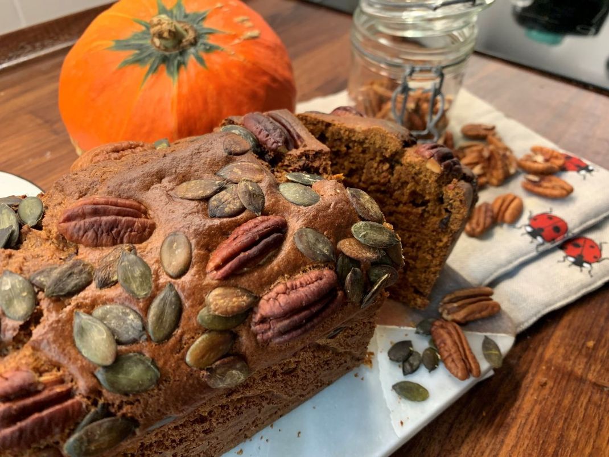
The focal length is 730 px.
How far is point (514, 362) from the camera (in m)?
0.324
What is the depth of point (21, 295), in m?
0.226
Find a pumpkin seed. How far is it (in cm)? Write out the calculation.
Pixel: (129, 374)
Endpoints: (97, 378), (158, 370)
Size in pixels = √((158 - 97)² + (378 - 370)²) = 62 px
Physical size ≈ 1.9 cm
Distance = focal length · physical size / size in pixels = 730 · 1.9 / 62 = 22.4 cm
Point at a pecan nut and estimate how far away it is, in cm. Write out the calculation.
Pixel: (106, 222)
Endpoints: (58, 222), (153, 222)
Size in pixels = 153 - 58 = 95 px
Physical size ≈ 3.1 cm
Distance = focal length · physical size / size in pixels = 730 · 3.1 / 95 = 23.8 cm
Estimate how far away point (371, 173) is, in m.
0.306
